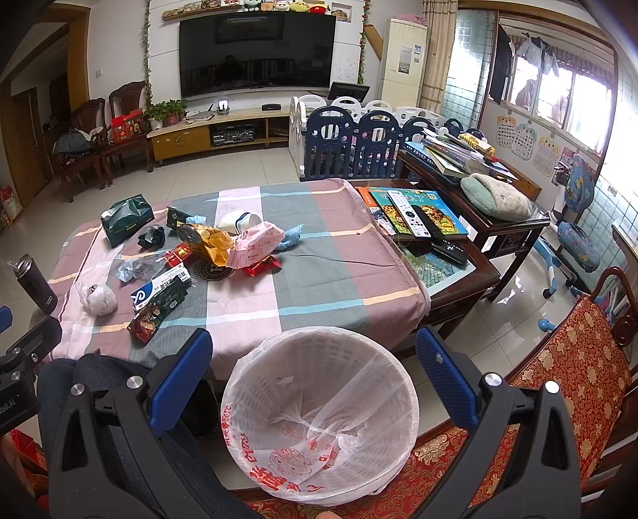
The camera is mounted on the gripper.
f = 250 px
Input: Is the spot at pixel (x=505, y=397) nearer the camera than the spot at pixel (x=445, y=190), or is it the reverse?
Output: the spot at pixel (x=505, y=397)
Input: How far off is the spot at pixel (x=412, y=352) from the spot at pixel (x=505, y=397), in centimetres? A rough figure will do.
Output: approximately 85 cm
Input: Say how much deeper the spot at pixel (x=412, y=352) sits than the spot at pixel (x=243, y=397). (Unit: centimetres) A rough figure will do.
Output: approximately 47 cm
